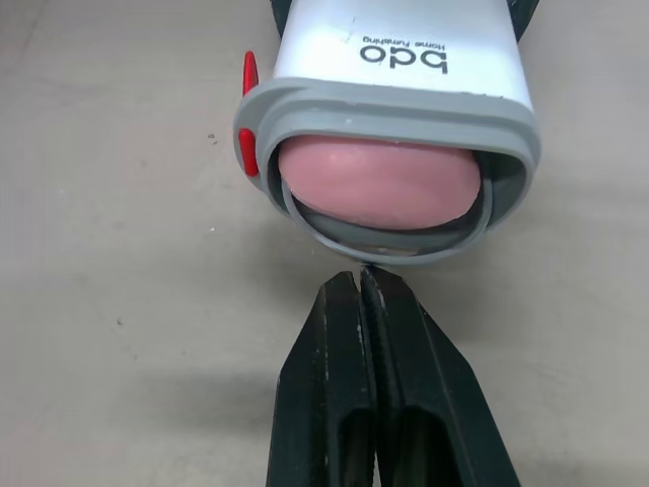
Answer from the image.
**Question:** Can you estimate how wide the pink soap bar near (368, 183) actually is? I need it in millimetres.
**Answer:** 19 millimetres.

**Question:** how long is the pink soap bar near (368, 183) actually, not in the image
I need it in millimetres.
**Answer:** 43 millimetres.

